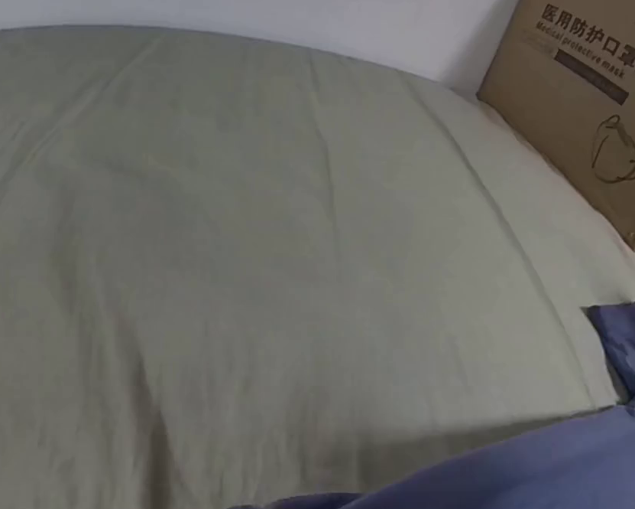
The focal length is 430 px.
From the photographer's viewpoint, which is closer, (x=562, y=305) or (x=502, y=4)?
(x=562, y=305)

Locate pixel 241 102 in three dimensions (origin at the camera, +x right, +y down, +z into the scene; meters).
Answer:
(-0.089, -0.189, 0.515)

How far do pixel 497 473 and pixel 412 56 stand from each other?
38.64 inches

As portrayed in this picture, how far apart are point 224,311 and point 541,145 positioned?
0.884m

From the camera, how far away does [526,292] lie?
0.388m

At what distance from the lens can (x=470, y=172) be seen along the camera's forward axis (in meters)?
0.573

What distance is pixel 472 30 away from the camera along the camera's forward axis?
96.6 centimetres

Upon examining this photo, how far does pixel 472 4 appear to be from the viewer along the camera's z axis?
0.917 meters

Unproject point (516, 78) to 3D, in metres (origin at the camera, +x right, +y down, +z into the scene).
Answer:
(0.483, -0.439, 0.953)

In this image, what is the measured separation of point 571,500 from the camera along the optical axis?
202 mm

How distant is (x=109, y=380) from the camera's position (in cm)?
19.7

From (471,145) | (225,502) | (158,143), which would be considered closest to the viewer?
(225,502)

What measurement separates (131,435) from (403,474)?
14.3cm

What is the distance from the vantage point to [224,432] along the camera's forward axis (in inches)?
7.71

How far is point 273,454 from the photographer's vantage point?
7.68 inches

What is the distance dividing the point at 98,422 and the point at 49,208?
0.597ft

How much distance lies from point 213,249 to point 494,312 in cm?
23.0

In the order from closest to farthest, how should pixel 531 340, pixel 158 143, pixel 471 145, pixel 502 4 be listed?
1. pixel 531 340
2. pixel 158 143
3. pixel 471 145
4. pixel 502 4

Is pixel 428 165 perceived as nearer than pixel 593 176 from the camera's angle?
Yes

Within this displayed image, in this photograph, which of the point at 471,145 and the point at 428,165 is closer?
the point at 428,165

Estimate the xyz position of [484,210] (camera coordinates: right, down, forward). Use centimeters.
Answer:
(19.6, -5.7, 49.2)

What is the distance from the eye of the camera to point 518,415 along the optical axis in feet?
0.876

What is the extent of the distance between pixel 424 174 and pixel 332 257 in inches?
9.26
